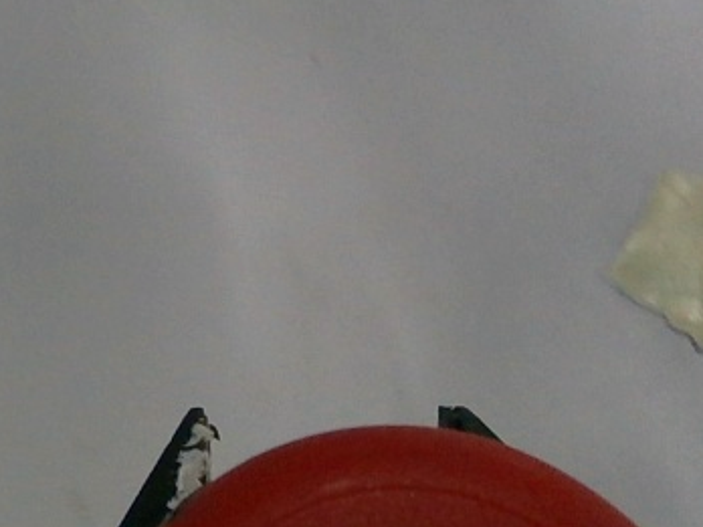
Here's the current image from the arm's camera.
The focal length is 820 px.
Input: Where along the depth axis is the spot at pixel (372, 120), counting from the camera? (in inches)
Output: 7.6 in
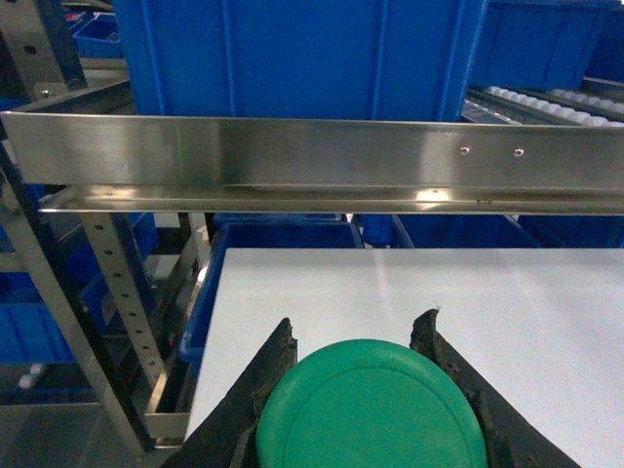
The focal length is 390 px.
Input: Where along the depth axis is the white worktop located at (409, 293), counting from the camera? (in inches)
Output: 18.3 in
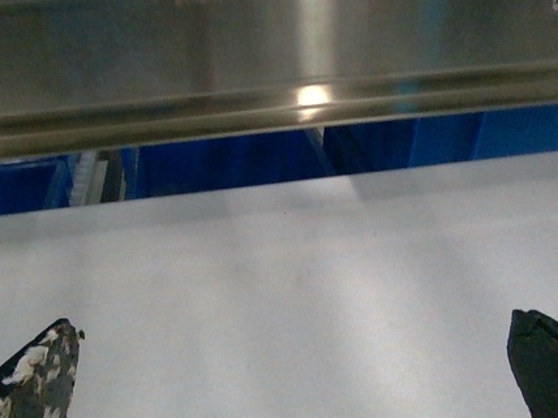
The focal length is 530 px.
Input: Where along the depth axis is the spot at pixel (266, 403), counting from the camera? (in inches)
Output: 12.0 in
